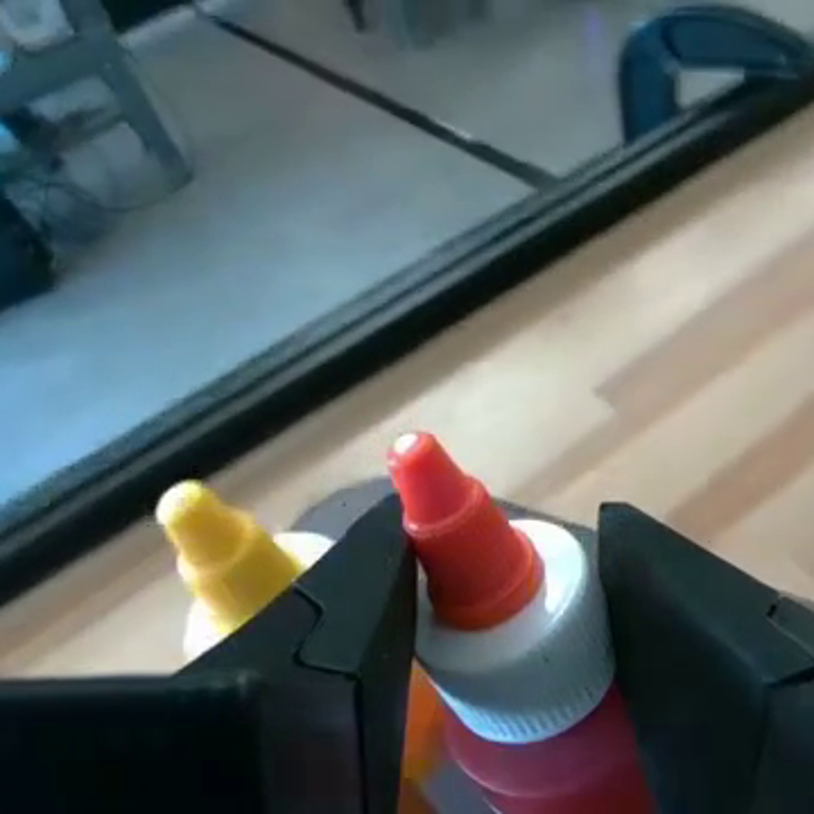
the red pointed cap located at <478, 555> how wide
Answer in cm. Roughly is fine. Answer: 1 cm
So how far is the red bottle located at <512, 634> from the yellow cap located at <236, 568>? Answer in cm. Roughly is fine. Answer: 3 cm
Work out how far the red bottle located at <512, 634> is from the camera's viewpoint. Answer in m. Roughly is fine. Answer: 0.09 m
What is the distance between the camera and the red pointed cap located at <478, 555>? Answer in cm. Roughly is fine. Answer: 9 cm
